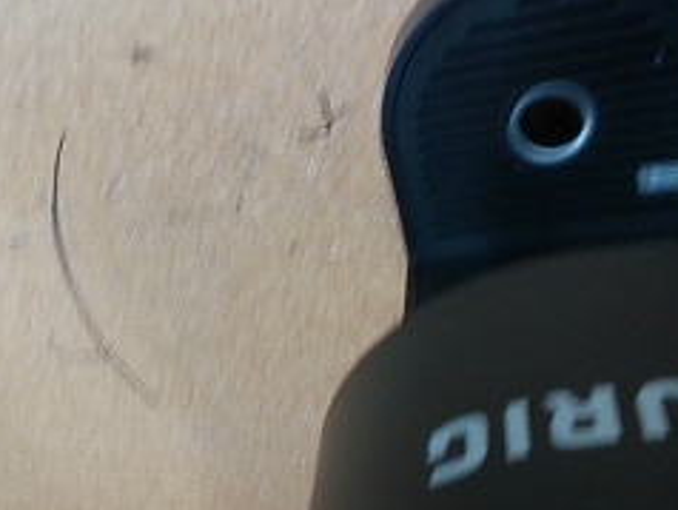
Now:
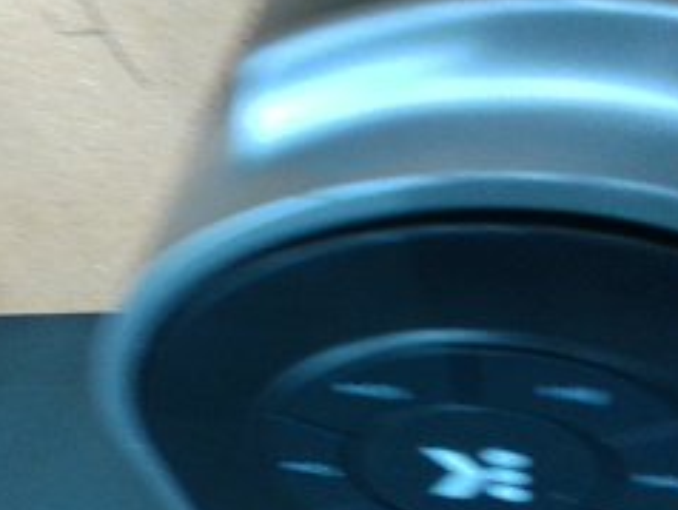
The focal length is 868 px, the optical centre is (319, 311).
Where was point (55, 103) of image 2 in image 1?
[58, 423]
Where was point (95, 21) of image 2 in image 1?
[102, 348]
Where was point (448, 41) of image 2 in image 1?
out of view
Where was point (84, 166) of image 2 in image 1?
[86, 481]
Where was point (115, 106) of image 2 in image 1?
[121, 424]
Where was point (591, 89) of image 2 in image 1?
out of view
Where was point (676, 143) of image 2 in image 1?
out of view
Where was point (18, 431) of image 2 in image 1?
out of view
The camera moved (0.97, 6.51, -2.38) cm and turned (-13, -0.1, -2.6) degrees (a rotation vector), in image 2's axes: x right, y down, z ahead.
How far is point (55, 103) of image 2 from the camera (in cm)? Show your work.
Same point in image 1: (58, 423)
Lens distortion: small
Corrected for the turn = (58, 423) rotated by (13, 0.1, 2.6) degrees = (60, 213)
Shift in y = 213 − 103 = 110 px
Pixels from centre = 213 − 311 = -98 px
Depth = (focal length × move down − pixels from centre × move ahead) ÷ shift = (868 × 6.51 − (-98) × (-2.38)) ÷ 110 = (5650.68 − 233.24) ÷ 110 = 5417.44 ÷ 110 = 49.2 cm
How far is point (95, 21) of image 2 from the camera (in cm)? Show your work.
Same point in image 1: (102, 348)
Lens distortion: small
Corrected for the turn = (102, 348) rotated by (13, 0.1, 2.6) degrees = (103, 139)
Shift in y = 139 − 21 = 118 px
Pixels from centre = 139 − 311 = -172 px
Depth = (focal length × move down − pixels from centre × move ahead) ÷ shift = (868 × 6.51 − (-172) × (-2.38)) ÷ 118 = (5650.68 − 409.36) ÷ 118 = 5241.32 ÷ 118 = 44.4 cm
